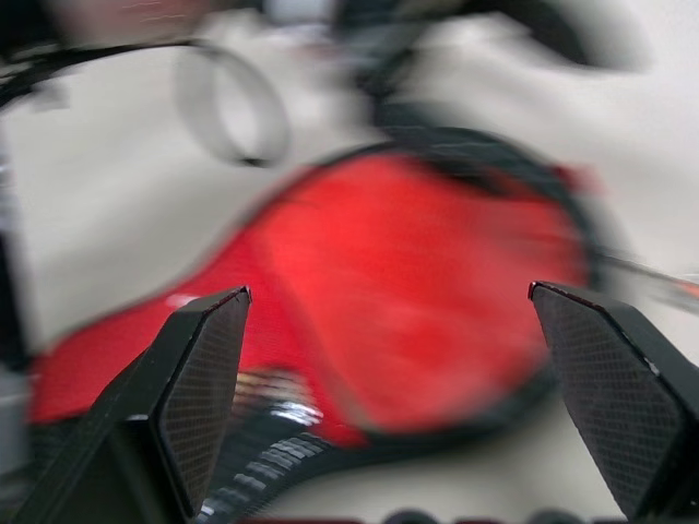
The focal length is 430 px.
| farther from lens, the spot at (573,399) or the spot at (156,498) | The spot at (573,399). |
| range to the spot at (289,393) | 189 millimeters. |
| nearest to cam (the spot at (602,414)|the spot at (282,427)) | The spot at (602,414). |
